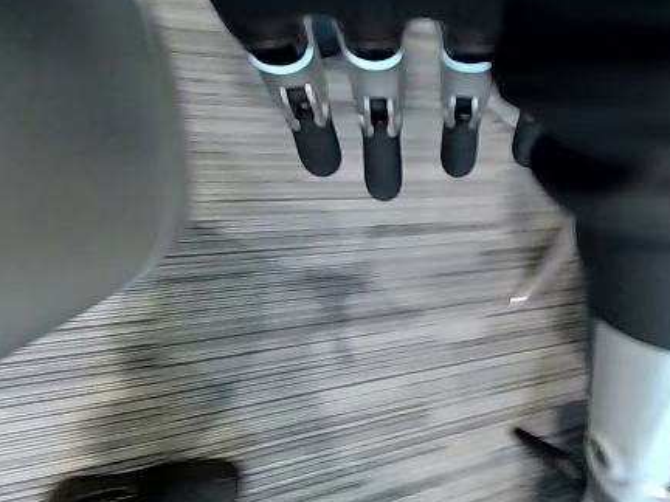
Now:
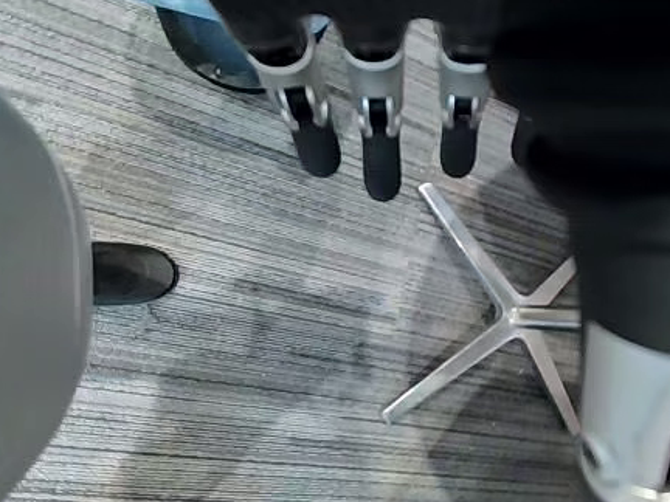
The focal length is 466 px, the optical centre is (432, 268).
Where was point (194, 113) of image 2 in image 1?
hidden
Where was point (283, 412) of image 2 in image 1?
[444, 326]
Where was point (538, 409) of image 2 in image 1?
hidden
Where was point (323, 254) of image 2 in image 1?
[432, 186]
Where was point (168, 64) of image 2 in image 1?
hidden
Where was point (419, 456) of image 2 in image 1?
[553, 331]
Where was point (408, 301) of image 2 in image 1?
[509, 206]
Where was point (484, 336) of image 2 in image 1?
hidden
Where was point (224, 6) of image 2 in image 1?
on the gripper
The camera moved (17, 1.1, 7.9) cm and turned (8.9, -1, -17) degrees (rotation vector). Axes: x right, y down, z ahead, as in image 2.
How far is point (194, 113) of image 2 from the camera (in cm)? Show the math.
Match in image 1: hidden, so can't triangulate
Depth by eye: about 54.2 cm
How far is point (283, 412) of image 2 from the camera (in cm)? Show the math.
Match in image 1: (444, 326)
Lens distortion: small
Corrected for the turn = (444, 326) rotated by (-8.9, 1, 17) degrees = (424, 403)
Parallax in x = 424 - 283 = 141 px
Pixels from centre = 424 - 432 = -8 px
Depth = (focal length * move right - pixels from centre * move ahead) / parallax = (466 * 17 - (-8) * 7.9) / 141 = (7922 - (-63.2)) / 141 = 7985.2 / 141 = 56.6 cm
